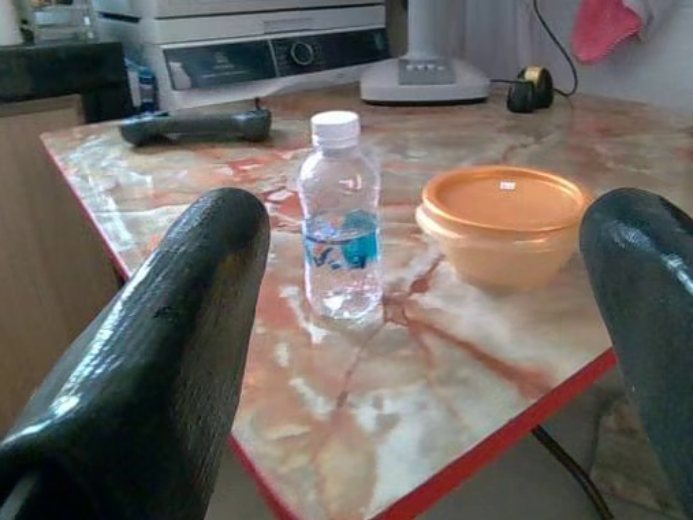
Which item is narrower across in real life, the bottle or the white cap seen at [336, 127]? the white cap
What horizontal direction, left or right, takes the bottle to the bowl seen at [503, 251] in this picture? right
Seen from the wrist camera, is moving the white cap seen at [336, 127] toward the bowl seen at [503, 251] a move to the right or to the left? right
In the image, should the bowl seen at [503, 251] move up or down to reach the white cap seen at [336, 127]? up
